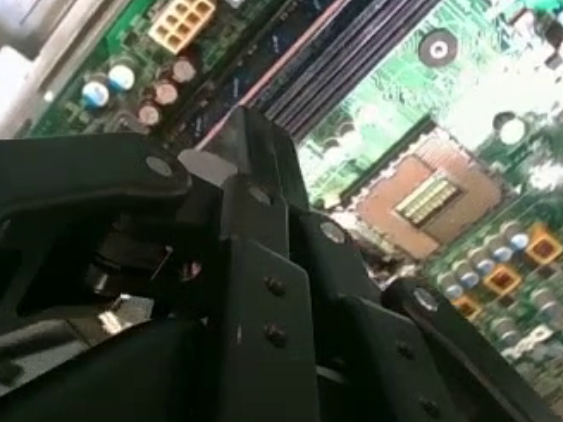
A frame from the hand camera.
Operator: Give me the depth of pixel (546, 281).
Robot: 26.3 cm
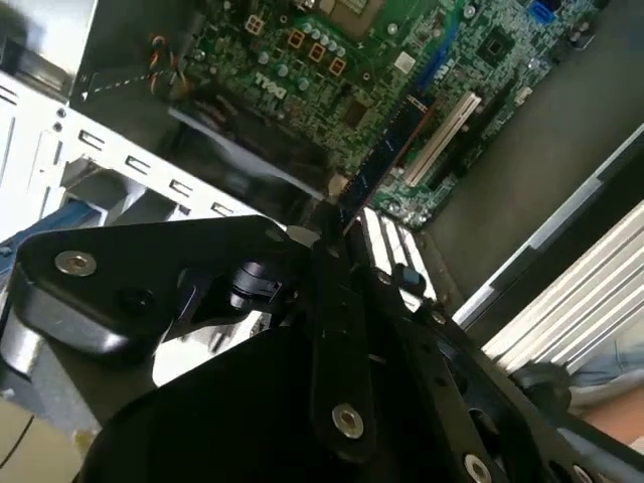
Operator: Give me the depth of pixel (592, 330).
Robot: 45.3 cm
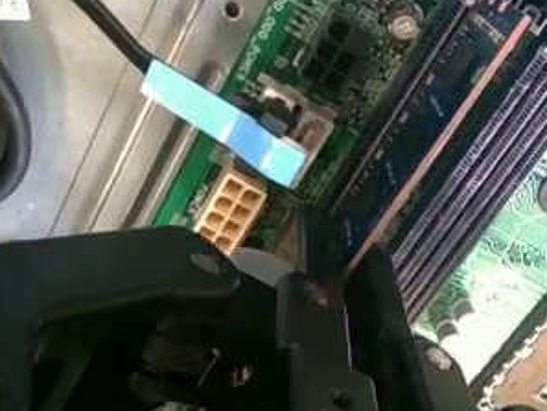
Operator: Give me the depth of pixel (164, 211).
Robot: 17.3 cm
